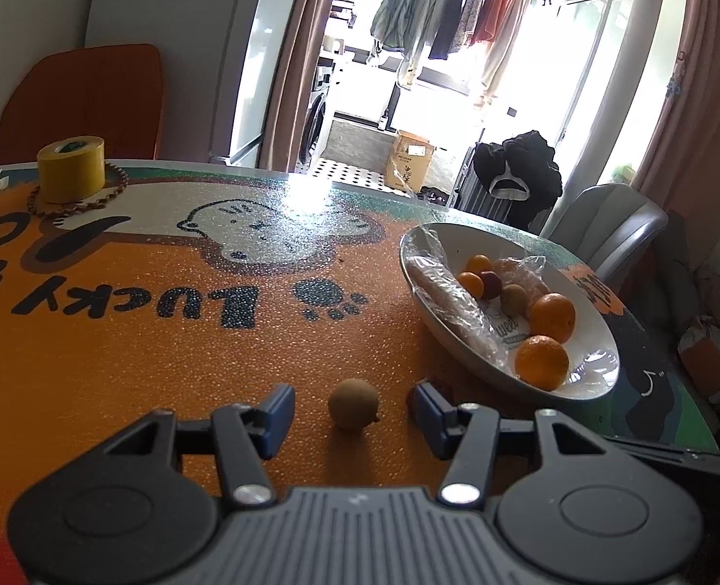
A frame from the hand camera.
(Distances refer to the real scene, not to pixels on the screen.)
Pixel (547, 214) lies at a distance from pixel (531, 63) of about 122.0 cm.
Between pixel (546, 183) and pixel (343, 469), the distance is 153.7 cm.
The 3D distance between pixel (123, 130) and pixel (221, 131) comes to 25.2 cm.
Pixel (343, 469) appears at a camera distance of 15.2 cm.
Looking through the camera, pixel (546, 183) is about 133.2 cm away.
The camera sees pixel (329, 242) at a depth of 31.1 cm.
